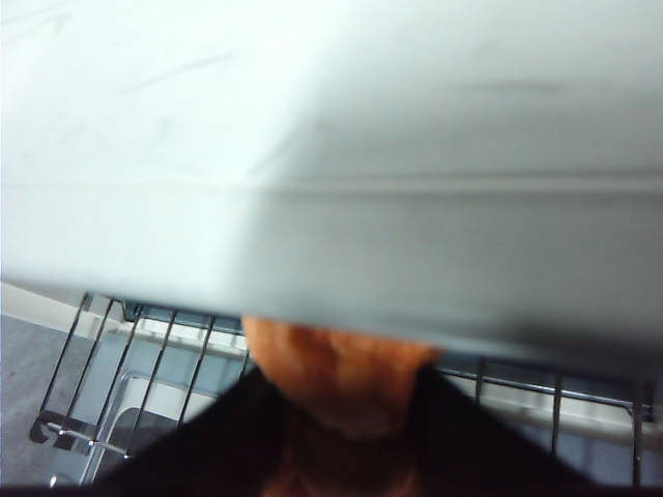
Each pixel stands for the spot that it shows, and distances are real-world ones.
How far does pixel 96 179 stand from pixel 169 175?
15 mm

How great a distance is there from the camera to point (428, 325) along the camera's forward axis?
0.209 feet

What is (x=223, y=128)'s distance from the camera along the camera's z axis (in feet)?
0.246

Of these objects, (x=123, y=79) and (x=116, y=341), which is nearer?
(x=123, y=79)

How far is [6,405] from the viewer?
14.34 inches

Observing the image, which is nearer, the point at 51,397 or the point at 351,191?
the point at 351,191

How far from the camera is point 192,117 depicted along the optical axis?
0.078 metres

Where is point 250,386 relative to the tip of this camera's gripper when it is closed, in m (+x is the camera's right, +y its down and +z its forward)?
(-0.019, -0.001, -0.027)

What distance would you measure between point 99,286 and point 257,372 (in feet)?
0.124

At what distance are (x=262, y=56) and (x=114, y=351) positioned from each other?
0.276m

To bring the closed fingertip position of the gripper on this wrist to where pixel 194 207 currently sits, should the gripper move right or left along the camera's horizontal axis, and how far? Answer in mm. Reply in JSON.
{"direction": "left", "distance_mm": 25}

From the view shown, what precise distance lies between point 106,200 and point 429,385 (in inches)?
2.78

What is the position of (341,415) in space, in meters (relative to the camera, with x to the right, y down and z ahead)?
(0.000, 0.031, 0.085)

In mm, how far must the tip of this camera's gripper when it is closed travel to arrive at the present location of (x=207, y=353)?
166

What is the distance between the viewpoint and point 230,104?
0.076 meters

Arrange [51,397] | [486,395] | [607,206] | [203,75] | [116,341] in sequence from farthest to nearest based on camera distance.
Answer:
[51,397] > [116,341] > [486,395] > [203,75] > [607,206]

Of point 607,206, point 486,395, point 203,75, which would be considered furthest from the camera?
point 486,395

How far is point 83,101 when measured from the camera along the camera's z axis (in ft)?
0.294

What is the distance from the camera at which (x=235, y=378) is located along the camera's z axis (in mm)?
258

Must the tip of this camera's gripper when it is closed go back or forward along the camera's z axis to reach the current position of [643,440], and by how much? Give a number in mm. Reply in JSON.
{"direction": "forward", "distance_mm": 53}

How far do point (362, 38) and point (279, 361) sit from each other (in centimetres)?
5.6

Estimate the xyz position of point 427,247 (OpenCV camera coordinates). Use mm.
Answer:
(11, 0, 61)

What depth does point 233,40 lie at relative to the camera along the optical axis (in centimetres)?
7.7

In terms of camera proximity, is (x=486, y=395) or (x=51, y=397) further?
(x=51, y=397)

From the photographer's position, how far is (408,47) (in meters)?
0.064

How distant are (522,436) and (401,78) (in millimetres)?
61

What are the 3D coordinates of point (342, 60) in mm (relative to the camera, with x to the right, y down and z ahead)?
(0, -27, 69)
